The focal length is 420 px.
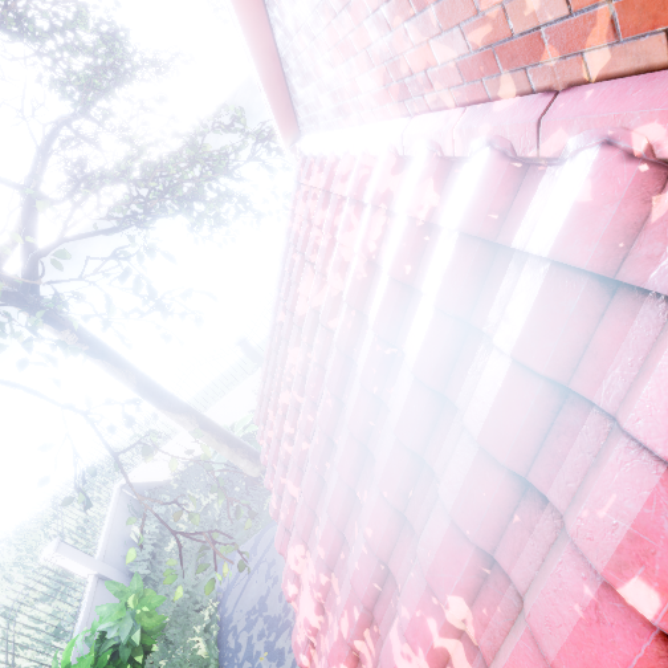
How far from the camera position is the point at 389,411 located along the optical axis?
2.89m

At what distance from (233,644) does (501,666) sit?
9043 mm

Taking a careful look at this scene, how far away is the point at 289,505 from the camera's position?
4.86 m

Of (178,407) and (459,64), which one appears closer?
(459,64)

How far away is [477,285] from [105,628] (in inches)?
405

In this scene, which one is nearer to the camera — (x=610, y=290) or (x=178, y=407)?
(x=610, y=290)

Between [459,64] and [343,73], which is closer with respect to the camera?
[459,64]

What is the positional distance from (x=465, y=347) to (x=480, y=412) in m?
0.40

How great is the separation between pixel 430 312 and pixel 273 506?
166 inches

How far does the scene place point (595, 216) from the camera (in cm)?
141

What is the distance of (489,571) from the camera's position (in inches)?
70.7

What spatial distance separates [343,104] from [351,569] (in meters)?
3.85

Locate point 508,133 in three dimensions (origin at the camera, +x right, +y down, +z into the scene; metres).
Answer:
(0.78, -0.90, 1.88)

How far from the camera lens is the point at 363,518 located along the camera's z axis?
2.85m

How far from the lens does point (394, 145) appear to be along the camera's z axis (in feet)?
10.1

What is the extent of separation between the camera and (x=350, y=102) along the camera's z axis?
147 inches

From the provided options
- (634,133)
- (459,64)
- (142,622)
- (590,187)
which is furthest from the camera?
(142,622)

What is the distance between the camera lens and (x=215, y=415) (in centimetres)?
1435

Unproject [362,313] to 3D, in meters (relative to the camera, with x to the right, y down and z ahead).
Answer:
(0.24, -0.17, 3.44)

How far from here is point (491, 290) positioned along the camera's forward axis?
78.3 inches

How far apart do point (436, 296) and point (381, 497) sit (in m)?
1.33

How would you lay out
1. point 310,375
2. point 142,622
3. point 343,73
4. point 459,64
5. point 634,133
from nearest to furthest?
point 634,133, point 459,64, point 343,73, point 310,375, point 142,622

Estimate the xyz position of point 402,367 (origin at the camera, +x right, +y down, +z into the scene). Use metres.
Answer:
(0.45, 0.22, 2.76)
